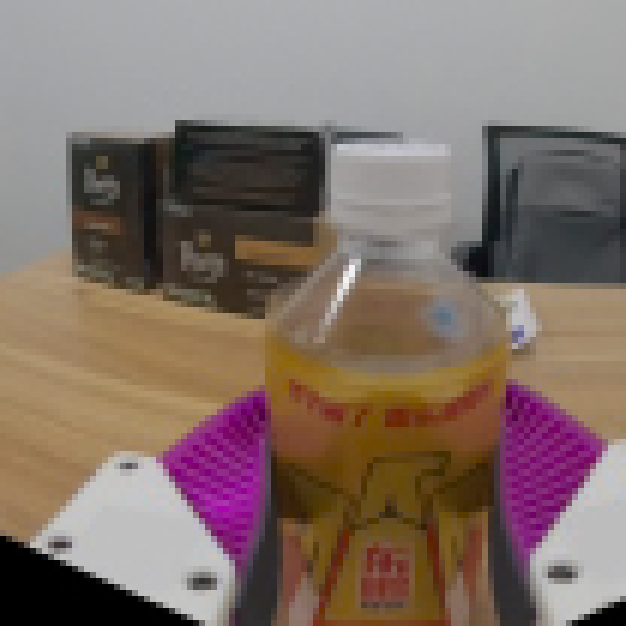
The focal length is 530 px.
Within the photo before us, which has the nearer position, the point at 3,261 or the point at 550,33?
the point at 550,33

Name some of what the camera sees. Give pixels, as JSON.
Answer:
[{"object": "clear plastic bottle", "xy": [382, 406]}]

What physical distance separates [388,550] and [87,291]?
1.479 ft

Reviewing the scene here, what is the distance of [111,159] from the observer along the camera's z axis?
0.454 metres

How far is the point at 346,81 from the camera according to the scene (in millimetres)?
1463

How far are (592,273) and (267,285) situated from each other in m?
0.885

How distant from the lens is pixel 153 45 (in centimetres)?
151.8

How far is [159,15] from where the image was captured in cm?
147.5

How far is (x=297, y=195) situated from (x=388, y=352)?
0.339 meters

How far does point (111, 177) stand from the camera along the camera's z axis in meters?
0.462

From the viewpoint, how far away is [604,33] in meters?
1.255

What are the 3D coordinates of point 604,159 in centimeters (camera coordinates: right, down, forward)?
(70.8, -34.5, 109.8)

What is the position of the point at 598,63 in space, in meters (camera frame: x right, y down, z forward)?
(0.871, -0.727, 1.297)

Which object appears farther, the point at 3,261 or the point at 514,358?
the point at 3,261

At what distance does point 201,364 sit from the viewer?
1.289ft

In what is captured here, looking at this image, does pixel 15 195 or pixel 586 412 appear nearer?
pixel 586 412

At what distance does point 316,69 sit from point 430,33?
0.367m

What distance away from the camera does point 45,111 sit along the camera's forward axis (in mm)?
1685
